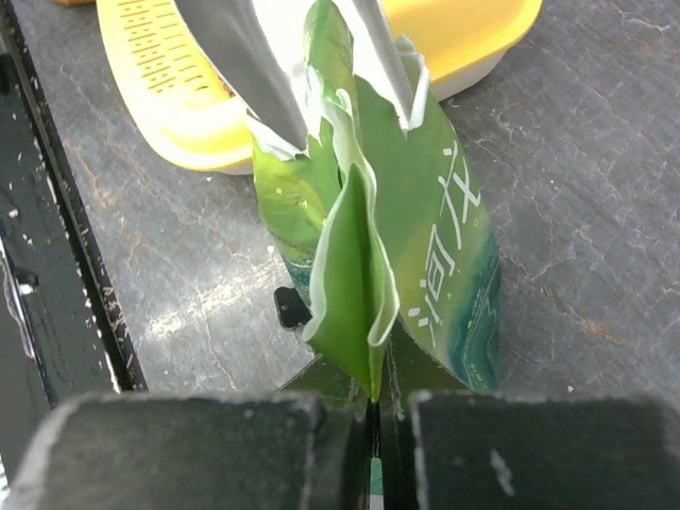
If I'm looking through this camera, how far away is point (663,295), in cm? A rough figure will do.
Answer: 37 centimetres
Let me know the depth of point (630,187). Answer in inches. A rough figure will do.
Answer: 16 inches
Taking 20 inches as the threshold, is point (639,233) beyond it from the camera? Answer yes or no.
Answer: no
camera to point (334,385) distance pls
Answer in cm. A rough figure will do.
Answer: 8 centimetres
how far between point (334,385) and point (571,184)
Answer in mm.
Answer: 396 millimetres
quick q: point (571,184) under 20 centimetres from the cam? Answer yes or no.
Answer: no
